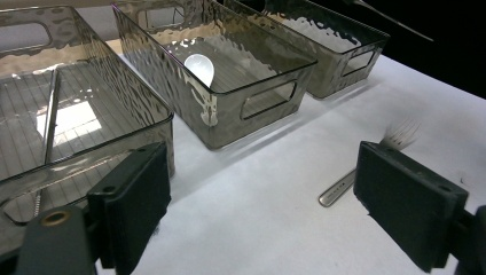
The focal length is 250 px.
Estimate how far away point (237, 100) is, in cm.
24.1
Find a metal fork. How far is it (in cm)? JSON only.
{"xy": [337, 190], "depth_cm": 25.7}
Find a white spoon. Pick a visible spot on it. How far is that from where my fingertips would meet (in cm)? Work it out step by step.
Where the fingertips would meet: at (264, 154), depth ≈ 11.4 cm
White spoon: at (201, 64), depth ≈ 36.1 cm
Ahead = object depth - fingertip depth = 36.1 - 11.4 = 24.7 cm
Right of the fingertips ≈ -7.0 cm
Down from the fingertips ≈ -11.3 cm
Distance = √(ahead² + right² + down²) = √(24.7² + (-7.0)² + (-11.3)²) = 28.0 cm
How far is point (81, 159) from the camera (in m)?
0.159
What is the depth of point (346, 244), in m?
0.217
